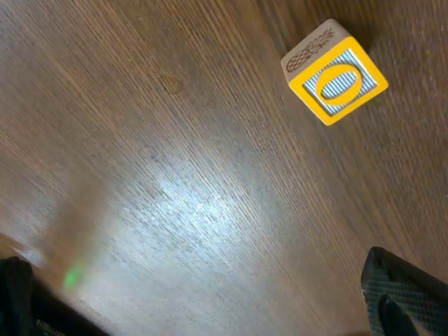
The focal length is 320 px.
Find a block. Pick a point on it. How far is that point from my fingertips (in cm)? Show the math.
Where the fingertips would meet: at (183, 273), depth ≈ 9.5 cm
Block: at (335, 77), depth ≈ 13.2 cm
Forward = object depth - fingertip depth = 13.2 - 9.5 = 3.7 cm
Right of the fingertips ≈ 6.3 cm
Down from the fingertips ≈ -6.9 cm
Straight-line distance = √(forward² + right² + down²) = √(3.7² + 6.3² + (-6.9)²) = 10.0 cm
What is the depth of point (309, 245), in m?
0.241
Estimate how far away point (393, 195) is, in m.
0.203
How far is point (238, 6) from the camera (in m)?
0.148
